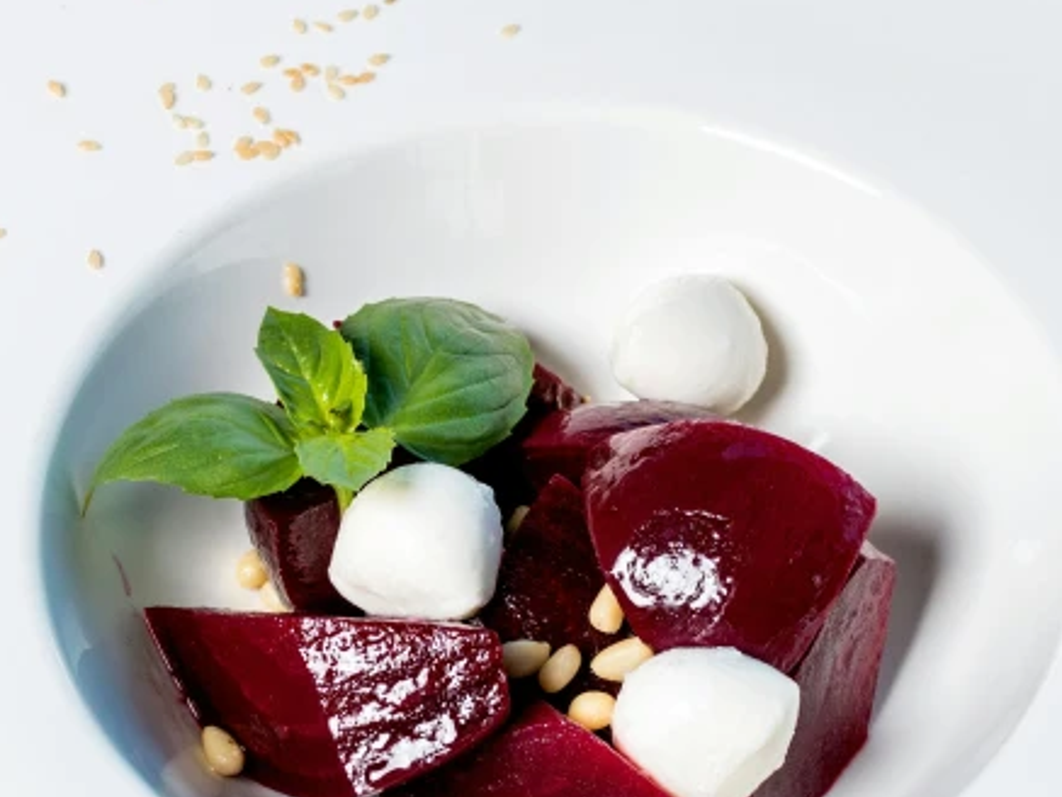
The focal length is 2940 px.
Actual length of the green herb sprig at (336, 404), please. Give it in cm. about 6.4 centimetres
Along the viewing direction, how far away is the small mozzarella ball at (705, 725) in cm? about 38.9 centimetres
Any idea how far the red beet salad at (526, 596) is from the green herb sprig at (336, 404) in cm? about 3.9 centimetres
